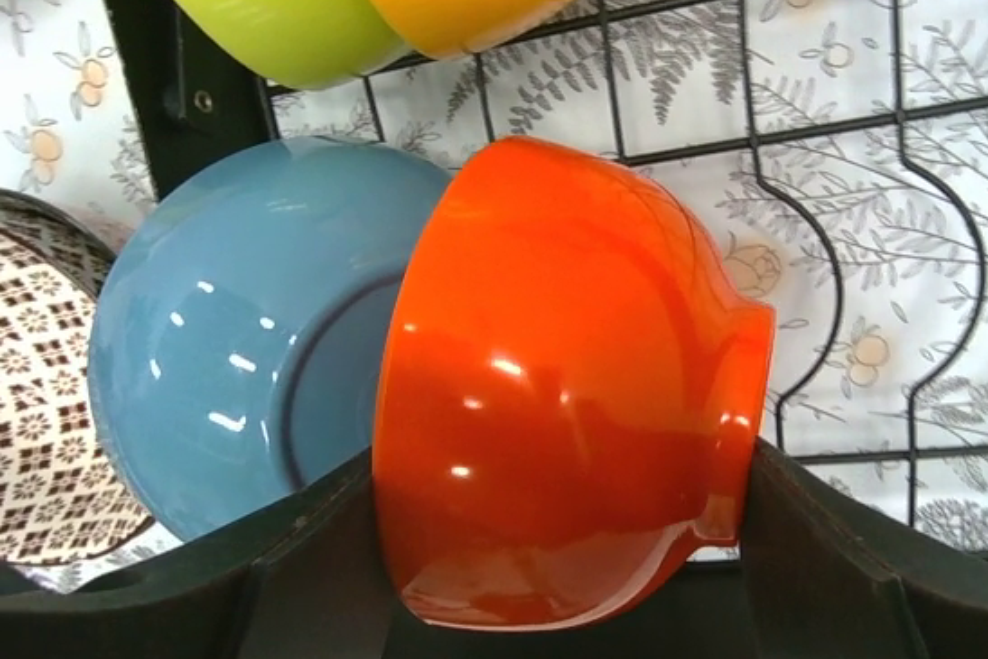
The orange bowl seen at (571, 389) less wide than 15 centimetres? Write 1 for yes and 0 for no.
1

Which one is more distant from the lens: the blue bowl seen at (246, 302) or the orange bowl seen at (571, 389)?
The blue bowl sits farther back.

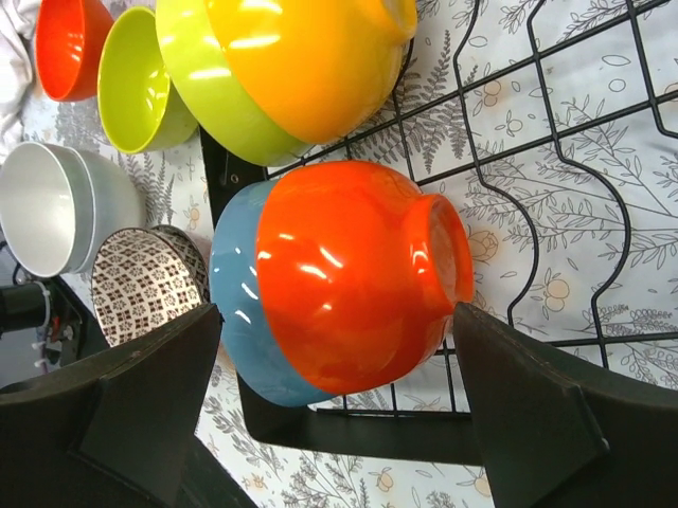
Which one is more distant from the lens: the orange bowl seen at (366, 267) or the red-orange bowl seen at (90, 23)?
The red-orange bowl sits farther back.

